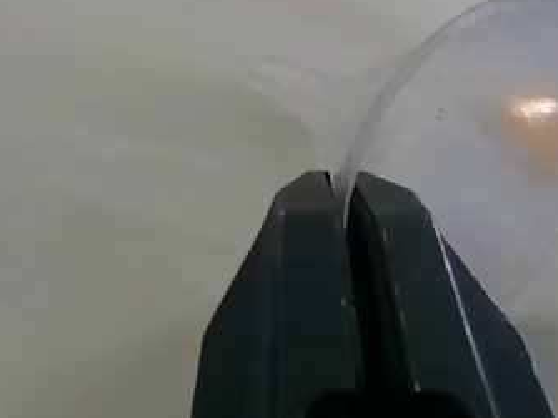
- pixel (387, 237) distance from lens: 3in.
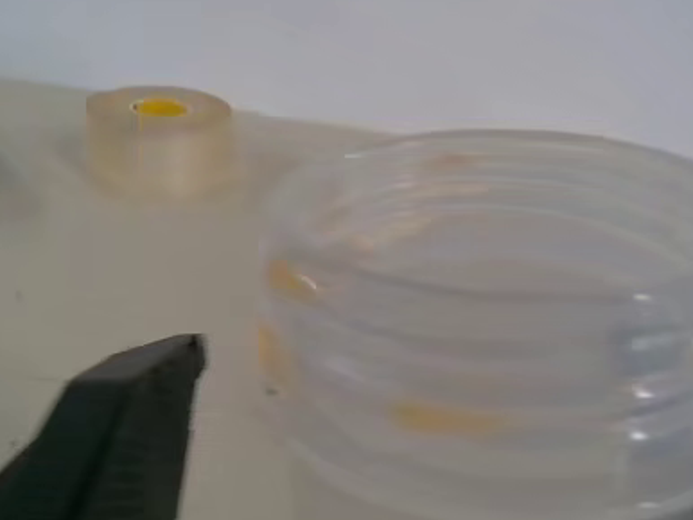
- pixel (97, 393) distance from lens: 3in.
